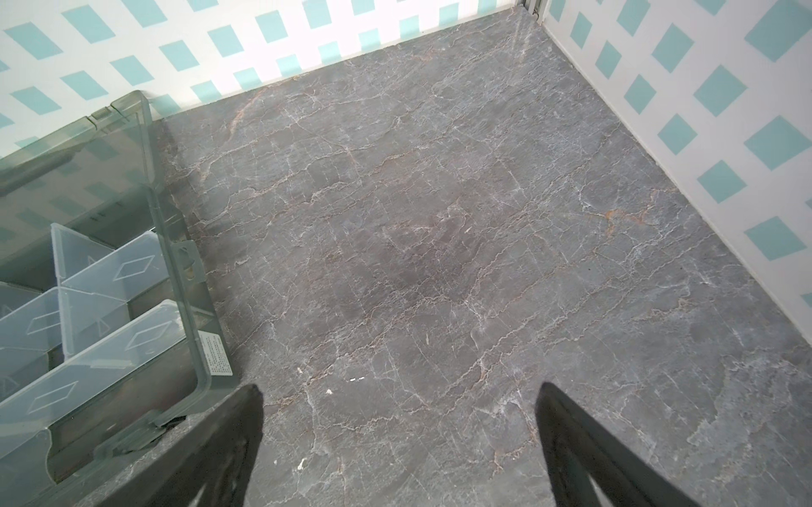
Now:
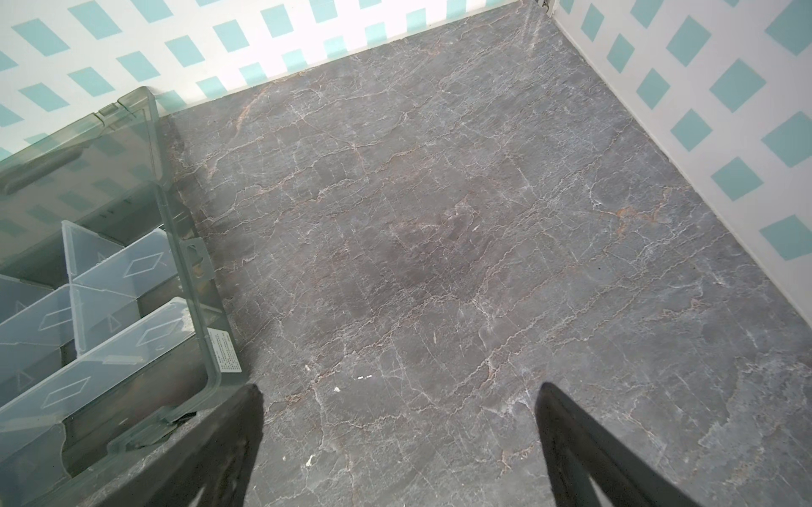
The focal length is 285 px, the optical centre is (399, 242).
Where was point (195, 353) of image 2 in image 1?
[186, 356]
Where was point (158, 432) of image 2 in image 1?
[146, 436]
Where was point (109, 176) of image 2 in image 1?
[101, 180]
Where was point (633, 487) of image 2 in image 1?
on the gripper
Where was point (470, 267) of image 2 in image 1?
[462, 269]
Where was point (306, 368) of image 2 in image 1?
[298, 370]
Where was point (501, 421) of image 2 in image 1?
[493, 421]
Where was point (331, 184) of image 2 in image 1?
[325, 187]
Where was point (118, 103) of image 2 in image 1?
[111, 107]
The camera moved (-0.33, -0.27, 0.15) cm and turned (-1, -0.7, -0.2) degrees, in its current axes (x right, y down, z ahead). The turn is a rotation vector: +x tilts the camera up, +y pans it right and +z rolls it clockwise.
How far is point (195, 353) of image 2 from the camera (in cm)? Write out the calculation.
In image 1: (186, 356)
Lens distortion: small
With the camera's turn undone = (186, 356) rotated by (1, 0.7, 0.2) degrees = (192, 349)
Parallax in y = 349 - 353 = -4 px, too small to triangulate
Depth ~ 24.4 cm
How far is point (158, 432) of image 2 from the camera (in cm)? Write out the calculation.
In image 1: (146, 436)
Lens distortion: small, but non-square pixels can throw off triangulation
Depth ~ 19.1 cm
